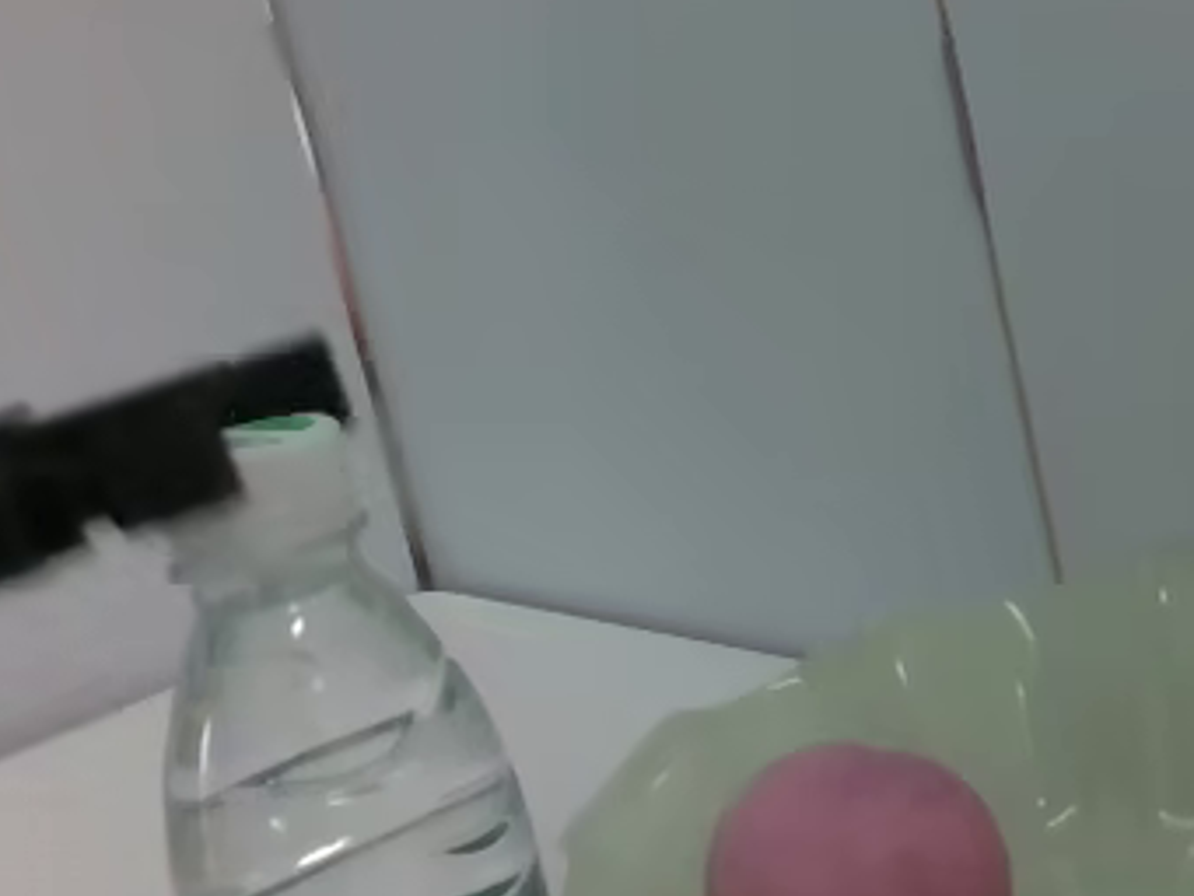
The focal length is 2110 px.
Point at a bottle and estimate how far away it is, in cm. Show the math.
Pixel: (348, 827)
Endpoints: (171, 844), (505, 765)
Apparent size = √((505 - 171)² + (844 - 765)²) = 343 px
Physical size ≈ 5.6 cm
Distance = focal length · physical size / apparent size = 2110 · 5.6 / 343 = 34.4 cm
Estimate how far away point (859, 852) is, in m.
0.443
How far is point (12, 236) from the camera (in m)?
0.823
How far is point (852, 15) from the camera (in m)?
0.615
